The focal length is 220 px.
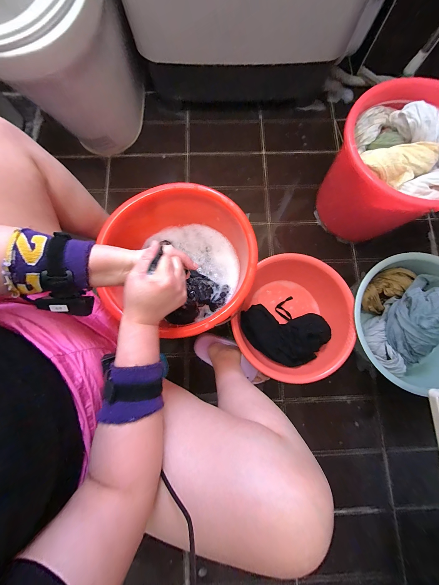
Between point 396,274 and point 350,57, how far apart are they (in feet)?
2.833

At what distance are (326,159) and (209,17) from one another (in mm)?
598

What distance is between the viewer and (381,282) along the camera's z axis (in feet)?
2.109

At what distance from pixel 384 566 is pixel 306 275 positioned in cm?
85.4

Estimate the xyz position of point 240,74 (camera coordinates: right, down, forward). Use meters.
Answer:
(0.079, -0.783, 0.736)

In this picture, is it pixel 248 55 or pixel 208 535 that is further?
pixel 248 55

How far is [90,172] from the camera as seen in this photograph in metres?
0.905

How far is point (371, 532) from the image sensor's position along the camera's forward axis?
721 millimetres

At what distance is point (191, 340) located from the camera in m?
0.760

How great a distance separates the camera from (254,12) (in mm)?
612

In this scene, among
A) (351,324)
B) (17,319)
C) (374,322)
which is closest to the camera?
(17,319)

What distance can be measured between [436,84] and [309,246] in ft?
1.595

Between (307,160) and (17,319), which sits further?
(307,160)

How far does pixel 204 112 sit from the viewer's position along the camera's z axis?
2.849 ft

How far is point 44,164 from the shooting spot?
42.8cm

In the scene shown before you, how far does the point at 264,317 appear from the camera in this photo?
2.320 ft

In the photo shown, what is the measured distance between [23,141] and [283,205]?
0.734m

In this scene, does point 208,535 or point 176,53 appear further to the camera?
point 176,53

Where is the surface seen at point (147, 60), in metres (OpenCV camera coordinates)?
(-0.240, -0.789, 0.707)

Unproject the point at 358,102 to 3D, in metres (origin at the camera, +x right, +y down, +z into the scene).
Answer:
(0.341, -0.467, 0.494)

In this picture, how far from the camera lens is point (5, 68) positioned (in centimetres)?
47.9

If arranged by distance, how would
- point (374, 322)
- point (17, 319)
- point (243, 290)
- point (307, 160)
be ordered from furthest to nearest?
point (307, 160) > point (374, 322) > point (243, 290) > point (17, 319)

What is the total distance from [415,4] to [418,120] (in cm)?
56.6
